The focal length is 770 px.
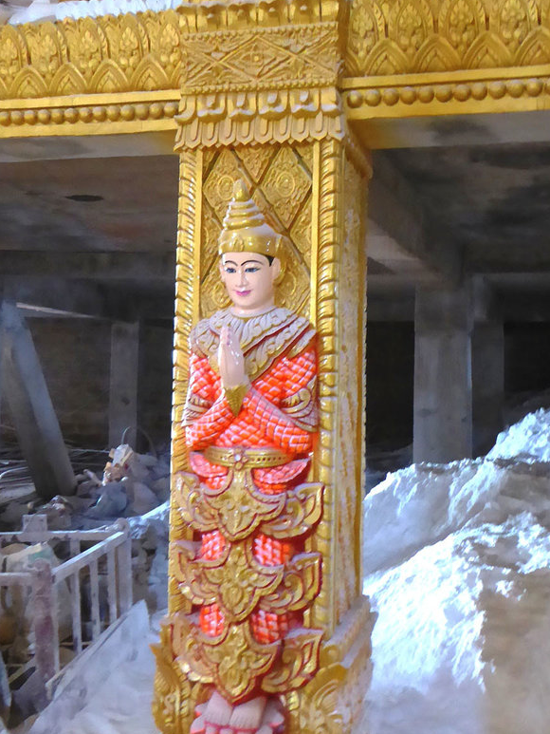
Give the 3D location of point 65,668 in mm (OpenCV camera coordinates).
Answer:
(-891, 1277, 3378)

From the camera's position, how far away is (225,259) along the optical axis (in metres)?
2.35

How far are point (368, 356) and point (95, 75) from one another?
35.0ft

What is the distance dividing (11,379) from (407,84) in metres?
6.49

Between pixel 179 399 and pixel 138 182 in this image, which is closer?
pixel 179 399

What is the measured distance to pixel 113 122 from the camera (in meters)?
2.65

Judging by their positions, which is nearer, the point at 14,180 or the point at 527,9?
the point at 527,9

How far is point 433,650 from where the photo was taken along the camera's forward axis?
310cm

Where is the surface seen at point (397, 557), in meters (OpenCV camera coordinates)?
(0.70, 1.08, 4.45)

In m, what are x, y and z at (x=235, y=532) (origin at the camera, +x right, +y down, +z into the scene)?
(-0.12, 0.49, 2.32)

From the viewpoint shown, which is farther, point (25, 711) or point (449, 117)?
point (25, 711)

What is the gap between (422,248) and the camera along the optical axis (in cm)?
474

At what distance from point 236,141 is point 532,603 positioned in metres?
2.13

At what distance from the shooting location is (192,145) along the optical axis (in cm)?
247

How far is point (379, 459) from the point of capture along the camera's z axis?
10.7 m

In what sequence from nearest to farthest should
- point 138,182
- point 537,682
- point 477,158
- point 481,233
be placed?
point 537,682 < point 477,158 < point 138,182 < point 481,233

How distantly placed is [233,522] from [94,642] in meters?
1.67

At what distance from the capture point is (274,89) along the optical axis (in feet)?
7.85

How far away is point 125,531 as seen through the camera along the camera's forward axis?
4.26 m

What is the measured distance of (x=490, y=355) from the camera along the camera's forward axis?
878 cm

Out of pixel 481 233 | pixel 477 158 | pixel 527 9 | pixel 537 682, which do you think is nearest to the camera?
pixel 527 9

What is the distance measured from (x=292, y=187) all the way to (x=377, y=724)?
1.91 m

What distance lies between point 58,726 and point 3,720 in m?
0.23
